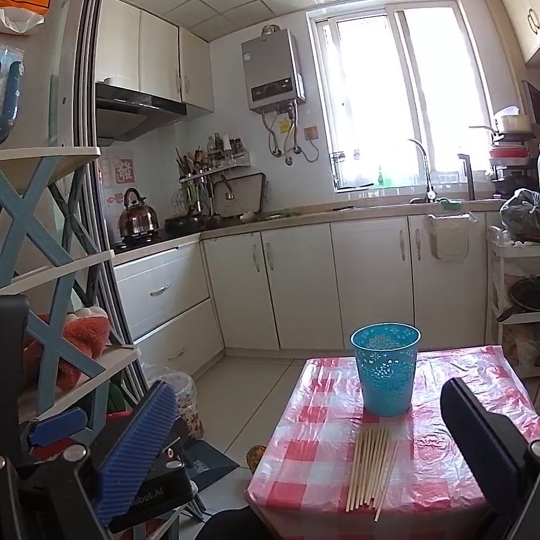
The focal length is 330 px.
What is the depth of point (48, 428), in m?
0.161
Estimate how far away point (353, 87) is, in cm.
185.2
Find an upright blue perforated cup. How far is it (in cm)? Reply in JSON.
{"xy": [385, 367], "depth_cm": 56.3}
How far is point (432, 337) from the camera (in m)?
1.532
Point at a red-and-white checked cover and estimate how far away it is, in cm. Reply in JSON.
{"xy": [441, 468], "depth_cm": 43.4}
